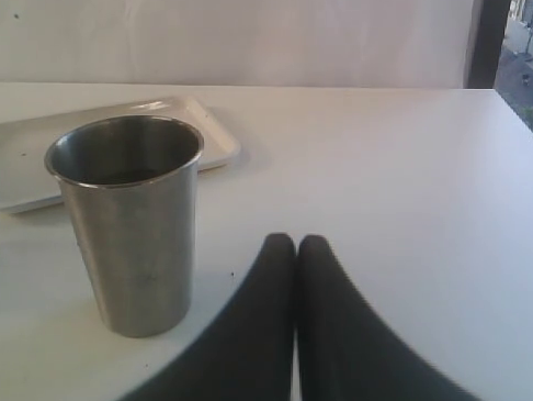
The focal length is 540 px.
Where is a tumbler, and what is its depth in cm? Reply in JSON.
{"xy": [132, 223], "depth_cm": 30.2}
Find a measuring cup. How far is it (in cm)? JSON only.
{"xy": [137, 245], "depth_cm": 31.2}
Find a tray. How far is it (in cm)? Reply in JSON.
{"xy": [16, 163], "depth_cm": 55.2}
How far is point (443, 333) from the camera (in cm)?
36.2
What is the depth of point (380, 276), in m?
0.411
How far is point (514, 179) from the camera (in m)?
0.541
